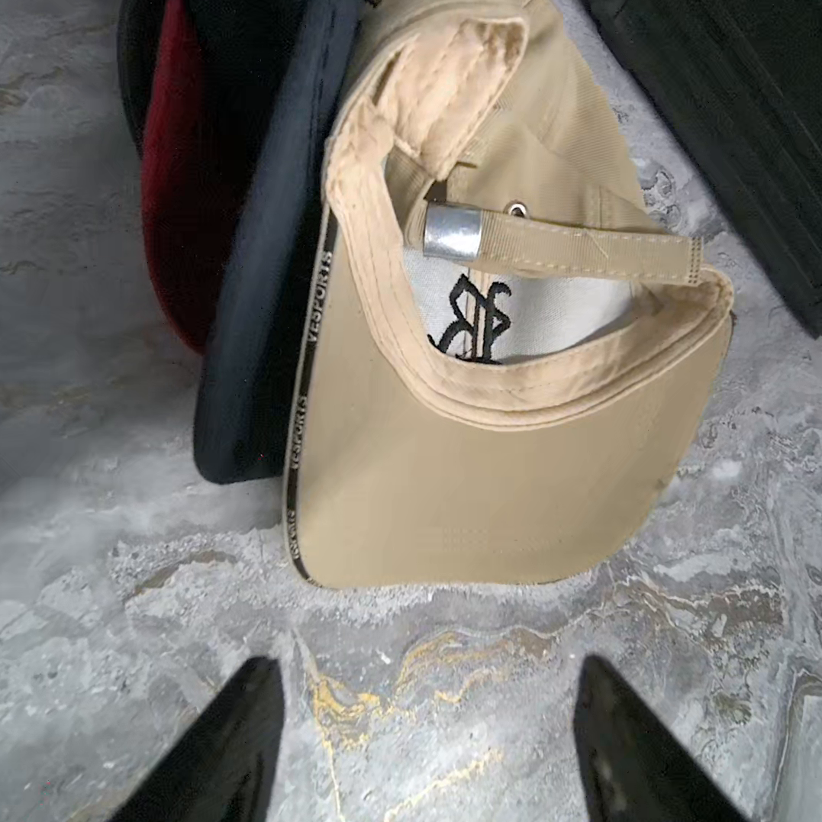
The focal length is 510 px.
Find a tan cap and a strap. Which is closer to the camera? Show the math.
Tan cap: at (520, 331), depth ≈ 22.5 cm
Strap: at (499, 242), depth ≈ 18.9 cm
Compare the depths: 18.9 < 22.5
Closer: strap
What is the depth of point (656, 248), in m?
0.20
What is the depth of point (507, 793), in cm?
22.9
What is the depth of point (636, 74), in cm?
40.9
